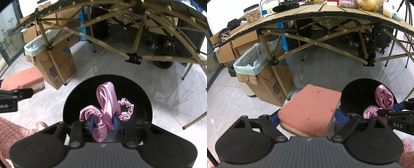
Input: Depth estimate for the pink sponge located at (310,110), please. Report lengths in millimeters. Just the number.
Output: 127
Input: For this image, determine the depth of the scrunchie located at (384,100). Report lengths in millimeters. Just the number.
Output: 177
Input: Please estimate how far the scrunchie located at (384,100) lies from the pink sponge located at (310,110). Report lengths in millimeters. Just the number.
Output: 182
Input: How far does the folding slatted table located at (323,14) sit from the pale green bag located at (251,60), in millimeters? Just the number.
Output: 530
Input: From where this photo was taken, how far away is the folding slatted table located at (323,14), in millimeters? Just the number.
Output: 157
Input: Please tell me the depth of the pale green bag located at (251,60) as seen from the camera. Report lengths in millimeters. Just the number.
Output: 509
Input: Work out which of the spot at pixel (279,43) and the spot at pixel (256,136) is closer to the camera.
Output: spot at pixel (256,136)
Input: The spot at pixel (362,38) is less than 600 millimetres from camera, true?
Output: yes
